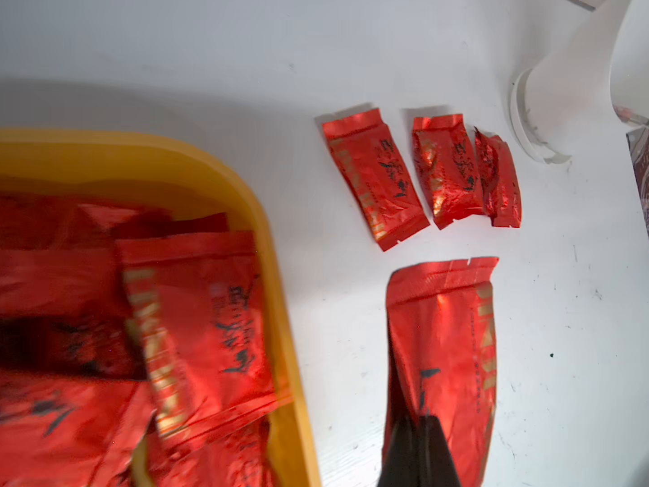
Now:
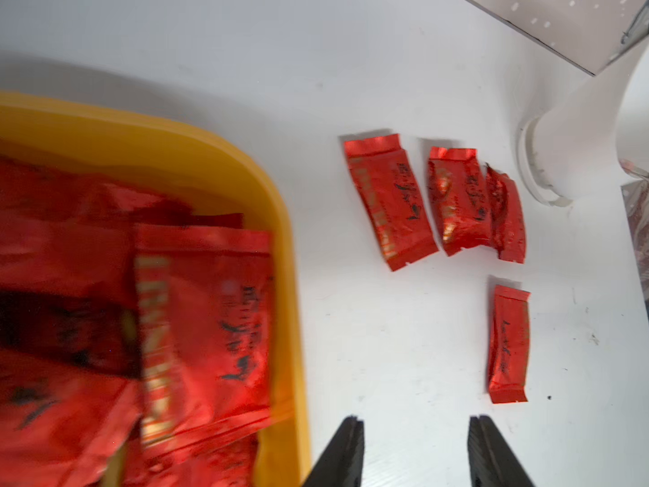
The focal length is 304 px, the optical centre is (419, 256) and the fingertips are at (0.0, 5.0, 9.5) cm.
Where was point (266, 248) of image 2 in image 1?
[249, 247]
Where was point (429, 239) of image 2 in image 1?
[419, 214]
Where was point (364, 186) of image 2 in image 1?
[348, 168]
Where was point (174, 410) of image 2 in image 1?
[184, 404]
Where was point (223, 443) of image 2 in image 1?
[234, 428]
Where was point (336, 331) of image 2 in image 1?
[333, 315]
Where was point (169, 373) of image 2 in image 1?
[173, 373]
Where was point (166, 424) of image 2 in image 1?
[178, 417]
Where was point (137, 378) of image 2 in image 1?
[146, 379]
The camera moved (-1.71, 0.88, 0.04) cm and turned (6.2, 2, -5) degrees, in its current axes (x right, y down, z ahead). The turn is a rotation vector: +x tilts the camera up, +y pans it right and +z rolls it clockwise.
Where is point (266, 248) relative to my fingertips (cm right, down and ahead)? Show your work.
In image 1: (249, 247)
Lens distortion: small
Without the rotation = (249, 247) rotated by (-6.2, -2, 5) degrees = (235, 264)
Parallax in x = 235 - 266 = -31 px
Pixels from centre = 235 - 419 = -184 px
Depth = (focal length · move right - pixels from centre · move ahead) / parallax = (304 · (-1.71) - (-184) · 0.04) / (-31) = (-519.84 - (-7.36)) / (-31) = -512.48 / (-31) = 16.5 cm
Right of the camera = (x - centre x) · depth / focal length = (266 - 419) · 16.5 / 304 = -8.3 cm
Down from the camera = (y - centre y) · depth / focal length = (248 - 256) · 16.5 / 304 = -0.4 cm
From the fingertips = (right, down, depth) - fingertips = (-8.3, -0.4, 16.5) - (0.0, 5.0, 9.5) = (-8.3, -5.4, 7.0) cm
Between the fingers? no
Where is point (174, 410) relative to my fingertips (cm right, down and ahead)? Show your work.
In image 1: (184, 404)
Lens distortion: small
Without the rotation = (184, 404) rotated by (-6.2, -2, 5) degrees = (137, 428)
Parallax in x = 137 - 174 = -37 px
Pixels from centre = 137 - 419 = -282 px
Depth = (focal length · move right - pixels from centre · move ahead) / parallax = (304 · (-1.71) - (-282) · 0.04) / (-37) = (-519.84 - (-11.28)) / (-37) = -508.56 / (-37) = 13.7 cm
Right of the camera ≈ -11.1 cm
Down from the camera ≈ 6.6 cm
From the fingertips = (right, down, depth) - fingertips = (-11.1, 6.6, 13.7) - (0.0, 5.0, 9.5) = (-11.1, 1.6, 4.2) cm
Between the fingers? no
